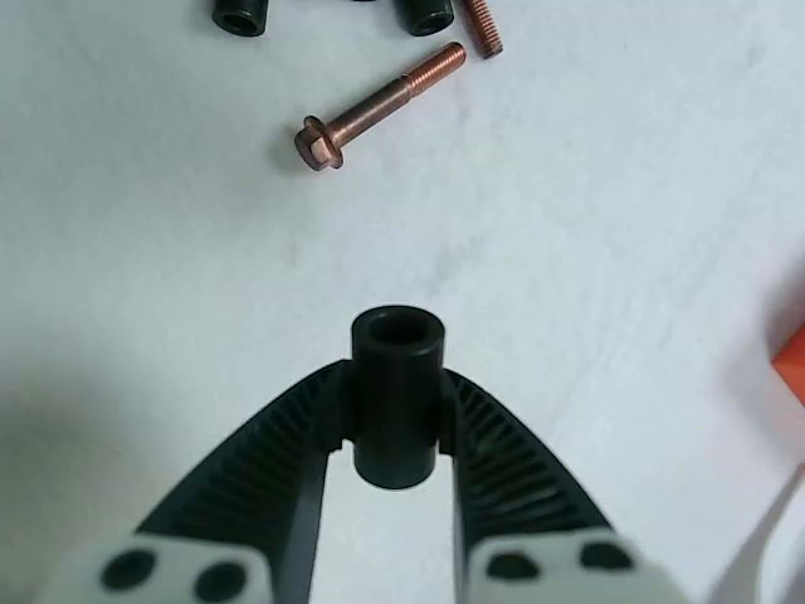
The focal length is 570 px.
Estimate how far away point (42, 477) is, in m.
0.19
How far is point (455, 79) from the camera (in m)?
0.22
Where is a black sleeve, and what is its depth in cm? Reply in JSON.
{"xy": [399, 357], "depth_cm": 12.0}
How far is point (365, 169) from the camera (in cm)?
21.4
